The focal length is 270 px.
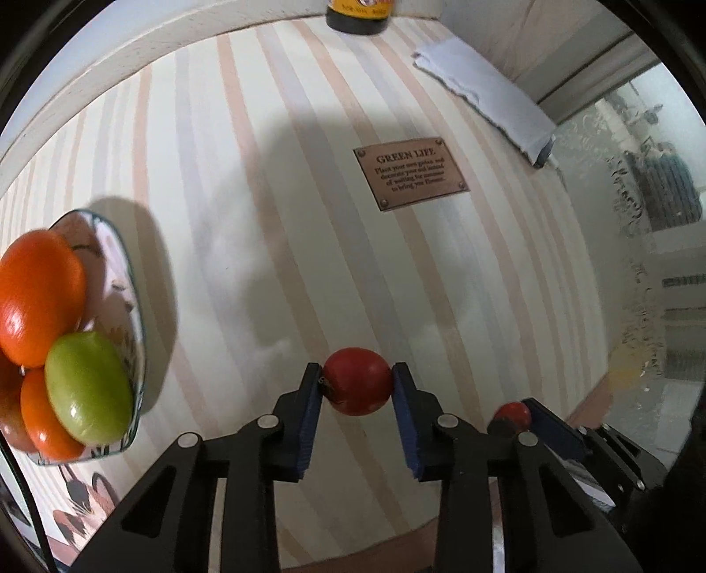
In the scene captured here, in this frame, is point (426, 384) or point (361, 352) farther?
point (426, 384)

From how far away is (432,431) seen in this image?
74mm

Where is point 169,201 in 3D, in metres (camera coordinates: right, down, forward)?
(-0.119, -0.063, 0.136)

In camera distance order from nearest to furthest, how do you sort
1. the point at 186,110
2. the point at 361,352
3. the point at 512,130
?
the point at 361,352 → the point at 186,110 → the point at 512,130

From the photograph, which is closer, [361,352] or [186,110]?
[361,352]

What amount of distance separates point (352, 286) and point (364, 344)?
3.3 cm

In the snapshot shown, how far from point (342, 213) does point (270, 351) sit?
9.0cm

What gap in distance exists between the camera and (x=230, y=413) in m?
0.138

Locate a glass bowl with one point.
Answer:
(132, 282)

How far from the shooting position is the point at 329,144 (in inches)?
6.15

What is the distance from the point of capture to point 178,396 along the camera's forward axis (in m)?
0.132

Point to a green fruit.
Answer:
(88,394)

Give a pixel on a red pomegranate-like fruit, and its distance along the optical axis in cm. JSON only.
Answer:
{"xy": [357, 382], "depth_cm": 10.8}

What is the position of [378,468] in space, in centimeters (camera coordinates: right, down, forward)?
(1.6, 11.0, 15.1)

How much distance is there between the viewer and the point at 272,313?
0.146 meters

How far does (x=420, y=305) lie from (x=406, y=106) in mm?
154

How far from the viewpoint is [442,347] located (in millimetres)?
162

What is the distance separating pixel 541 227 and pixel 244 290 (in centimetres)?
23.1

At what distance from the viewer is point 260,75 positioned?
0.490 ft

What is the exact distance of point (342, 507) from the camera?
0.146 metres
